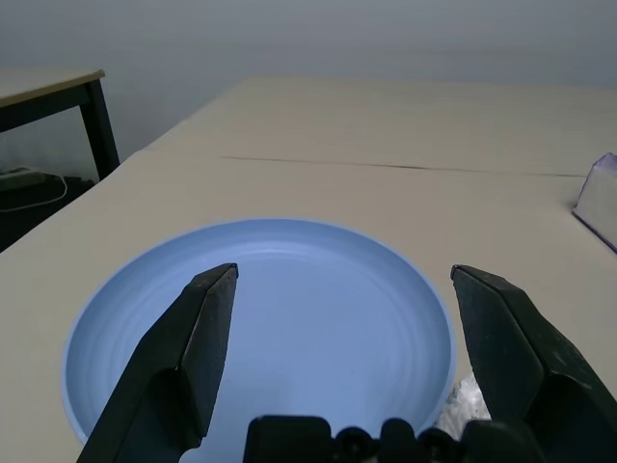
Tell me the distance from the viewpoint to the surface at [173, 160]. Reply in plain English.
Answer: Close to 46.4 centimetres.
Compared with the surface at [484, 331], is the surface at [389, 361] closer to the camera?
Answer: No
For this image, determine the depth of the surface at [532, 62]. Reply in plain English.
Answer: Depth: 104.9 centimetres.
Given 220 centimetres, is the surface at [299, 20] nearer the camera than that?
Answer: Yes
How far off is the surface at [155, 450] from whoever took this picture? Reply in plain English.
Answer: It's roughly 7.0 centimetres from the lens.
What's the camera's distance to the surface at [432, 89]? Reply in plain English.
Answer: The surface at [432, 89] sits about 86.6 centimetres away.
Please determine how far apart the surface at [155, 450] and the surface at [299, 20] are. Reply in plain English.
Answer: It comes to 127.7 centimetres.
